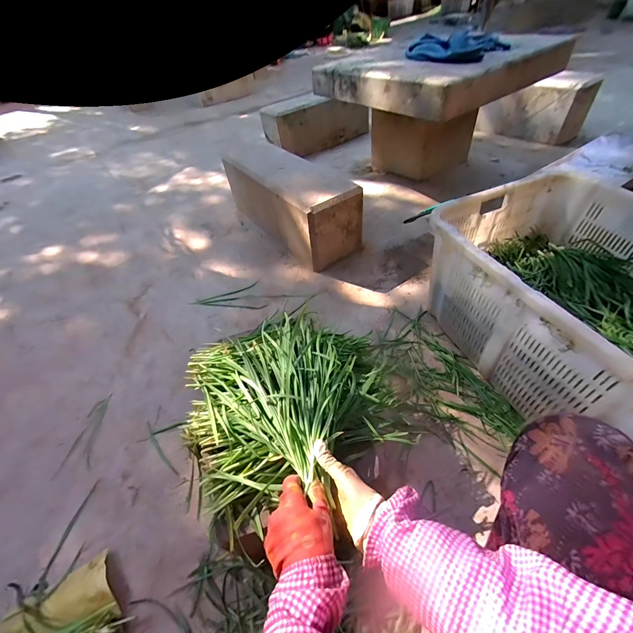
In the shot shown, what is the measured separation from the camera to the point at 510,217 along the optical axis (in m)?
0.85

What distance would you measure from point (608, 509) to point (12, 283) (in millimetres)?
1874

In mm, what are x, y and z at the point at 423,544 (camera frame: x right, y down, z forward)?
(121, 258, 333)

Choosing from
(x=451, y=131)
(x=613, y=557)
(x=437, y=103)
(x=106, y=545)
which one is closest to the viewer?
(x=613, y=557)

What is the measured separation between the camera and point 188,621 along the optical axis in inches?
21.35

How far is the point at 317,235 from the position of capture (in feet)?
3.40

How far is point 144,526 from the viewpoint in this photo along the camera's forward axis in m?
0.64

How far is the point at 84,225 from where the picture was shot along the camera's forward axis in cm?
151.6

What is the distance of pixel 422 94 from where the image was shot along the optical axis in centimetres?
102.7

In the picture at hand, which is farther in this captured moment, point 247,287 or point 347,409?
point 247,287

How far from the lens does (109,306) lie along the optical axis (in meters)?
1.13

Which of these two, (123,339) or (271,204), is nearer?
(123,339)

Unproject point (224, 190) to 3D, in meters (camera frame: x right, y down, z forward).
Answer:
(-0.513, -0.707, 1.649)

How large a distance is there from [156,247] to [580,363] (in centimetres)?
151.7

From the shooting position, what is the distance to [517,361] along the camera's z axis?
641mm

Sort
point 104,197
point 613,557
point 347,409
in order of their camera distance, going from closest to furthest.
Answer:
1. point 613,557
2. point 347,409
3. point 104,197

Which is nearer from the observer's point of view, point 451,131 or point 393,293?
point 393,293

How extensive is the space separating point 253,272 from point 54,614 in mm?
1003

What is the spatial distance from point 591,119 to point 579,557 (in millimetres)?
2625

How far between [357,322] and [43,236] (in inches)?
65.03

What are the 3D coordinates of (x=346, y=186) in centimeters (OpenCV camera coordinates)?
(10.7, -46.0, 104.1)

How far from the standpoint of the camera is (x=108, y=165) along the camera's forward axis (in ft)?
6.56

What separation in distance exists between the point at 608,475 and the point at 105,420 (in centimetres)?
104.5
